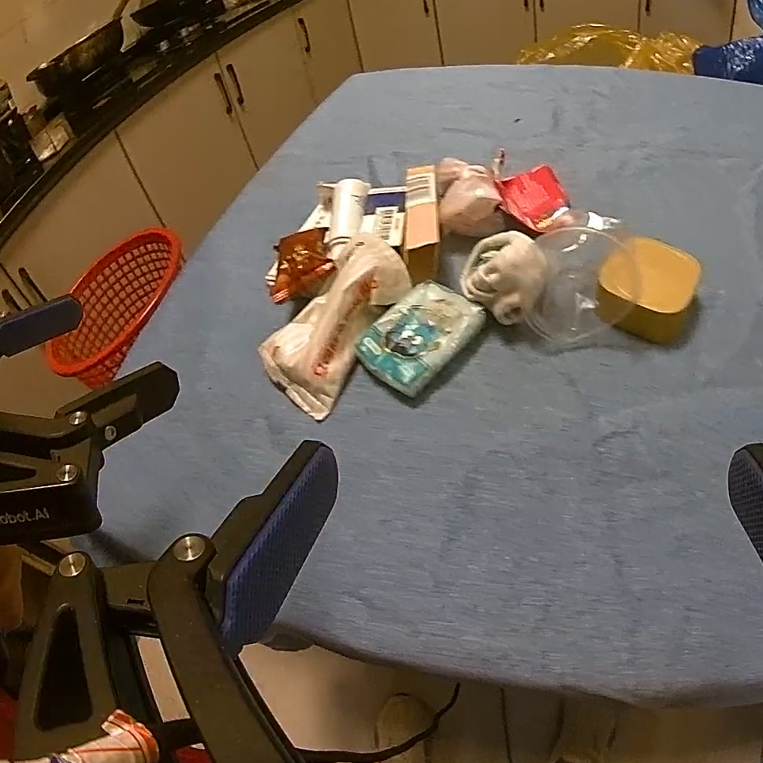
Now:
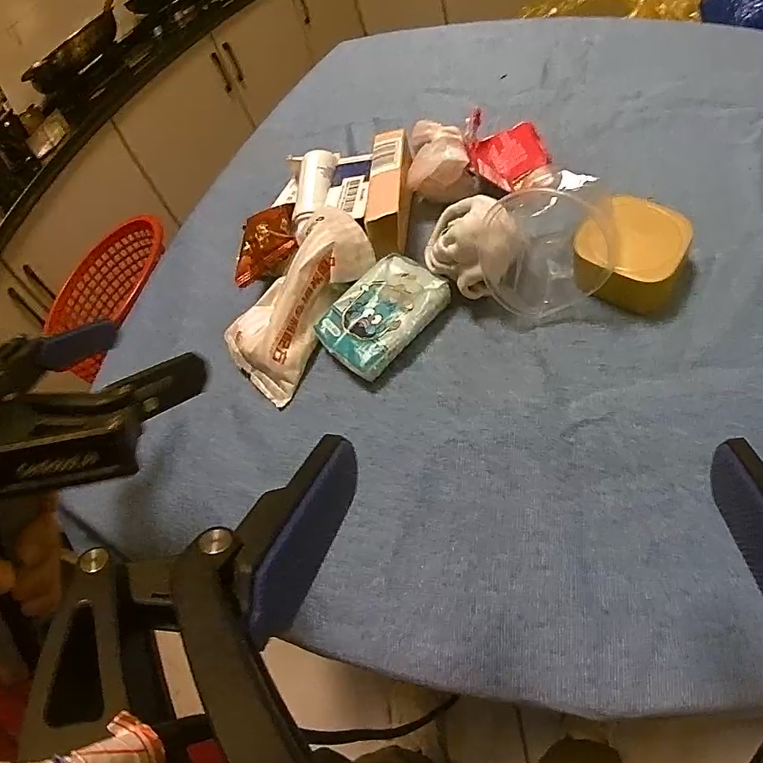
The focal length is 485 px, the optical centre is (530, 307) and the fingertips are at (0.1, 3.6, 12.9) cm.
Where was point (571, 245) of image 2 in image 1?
[595, 279]
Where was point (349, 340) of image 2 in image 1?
[391, 358]
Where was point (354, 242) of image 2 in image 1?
[393, 268]
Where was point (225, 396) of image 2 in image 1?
[257, 407]
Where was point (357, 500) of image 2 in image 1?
[398, 506]
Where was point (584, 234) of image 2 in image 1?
[609, 270]
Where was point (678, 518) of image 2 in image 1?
[698, 517]
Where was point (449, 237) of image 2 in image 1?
[491, 268]
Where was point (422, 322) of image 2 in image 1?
[460, 344]
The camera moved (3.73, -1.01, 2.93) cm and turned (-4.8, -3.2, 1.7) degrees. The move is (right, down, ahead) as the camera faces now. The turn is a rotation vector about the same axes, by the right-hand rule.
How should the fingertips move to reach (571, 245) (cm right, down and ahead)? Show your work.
Same point in image 1: (595, 279)
Lens distortion: small
With the camera's turn undone = (595, 279) rotated by (4.8, 3.2, -1.7) degrees = (622, 235)
Disparity in x = 622 - 571 = 51 px
Pixels from centre = 622 - 530 = 92 px
Depth = (focal length · move right - pixels from centre · move ahead) / disparity = (485 · 3.73 - 92 · 2.93) / 51 = (1809.05 - 269.56) / 51 = 1539.49 / 51 = 30.2 cm
Right of the camera = (x - centre x) · depth / focal length = (571 - 530) · 30.2 / 485 = 2.6 cm
Down from the camera = (y - centre y) · depth / focal length = (245 - 307) · 30.2 / 485 = -3.9 cm
Offset = (right, down, depth) - fingertips = (2.6, -3.9, 30.2) - (0.1, 3.6, 12.9) = (2.5, -7.5, 17.3) cm
Between the fingers? no
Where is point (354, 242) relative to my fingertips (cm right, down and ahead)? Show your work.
Same point in image 1: (393, 268)
Lens distortion: too large to triangulate
Depth by eye ≈ 29.8 cm
Right of the camera ≈ -11.4 cm
Down from the camera ≈ -4.2 cm
Offset = (right, down, depth) - fingertips = (-11.4, -4.2, 29.8) - (0.1, 3.6, 12.9) = (-11.5, -7.8, 16.9) cm
Between the fingers? no
